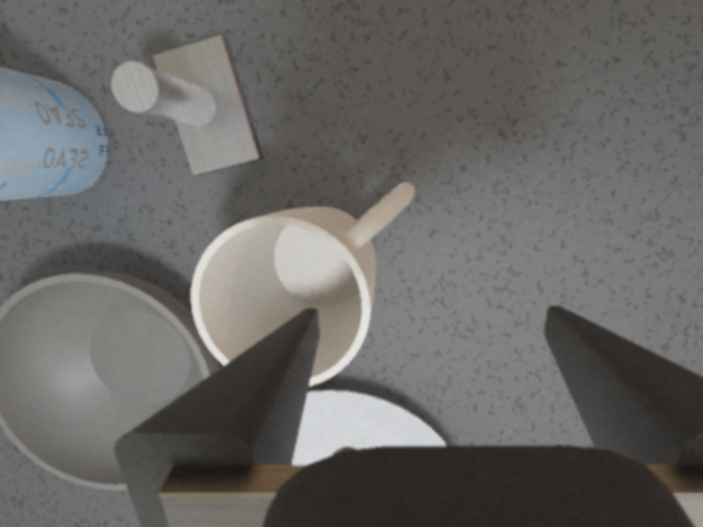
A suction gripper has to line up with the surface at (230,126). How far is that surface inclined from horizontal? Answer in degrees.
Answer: About 0°
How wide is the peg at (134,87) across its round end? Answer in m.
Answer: About 0.023 meters
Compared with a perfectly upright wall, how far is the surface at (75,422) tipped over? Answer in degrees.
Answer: About 40°
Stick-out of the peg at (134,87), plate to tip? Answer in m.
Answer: About 0.067 meters
